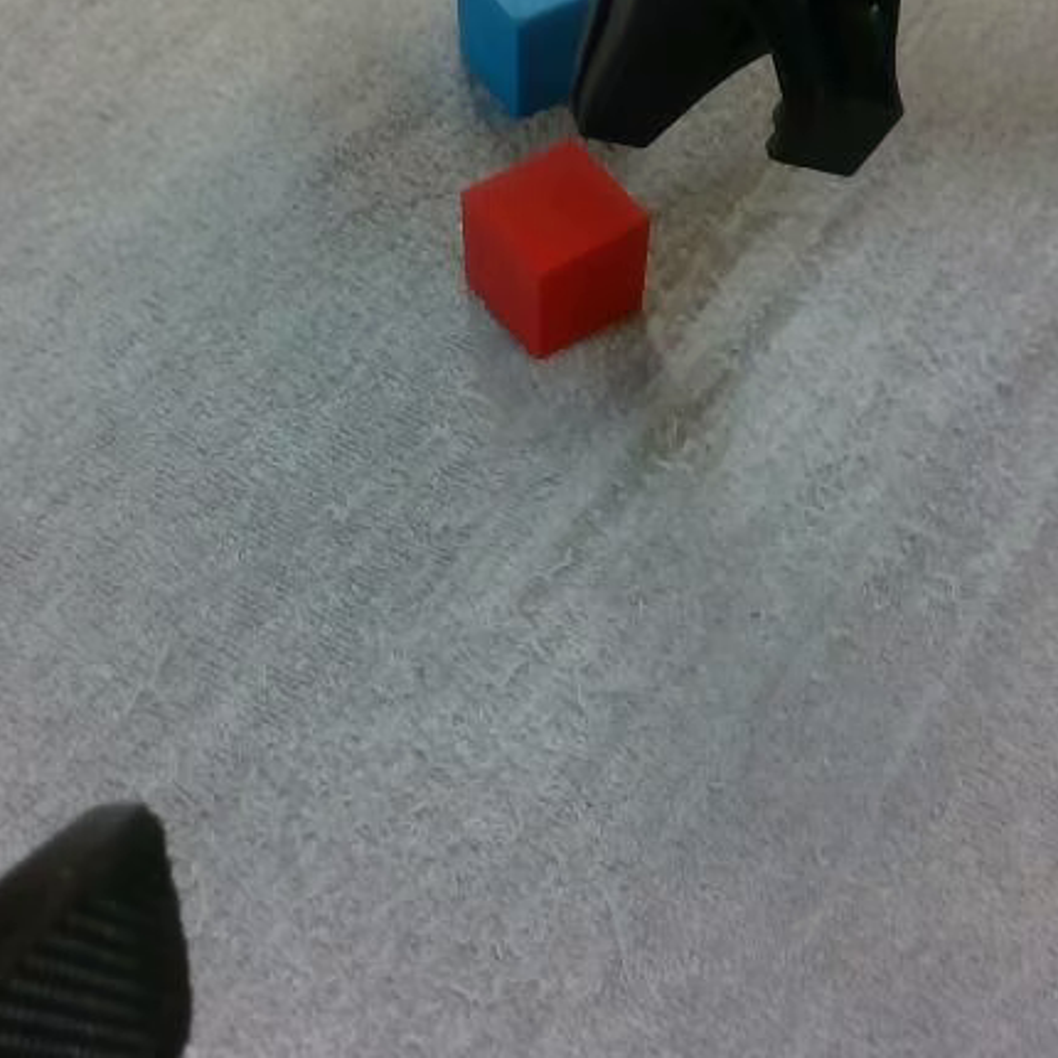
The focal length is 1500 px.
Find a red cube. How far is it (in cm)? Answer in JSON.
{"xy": [552, 227], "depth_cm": 41.0}
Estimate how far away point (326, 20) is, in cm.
50.8
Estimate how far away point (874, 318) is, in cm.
43.8
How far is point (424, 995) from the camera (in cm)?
33.4
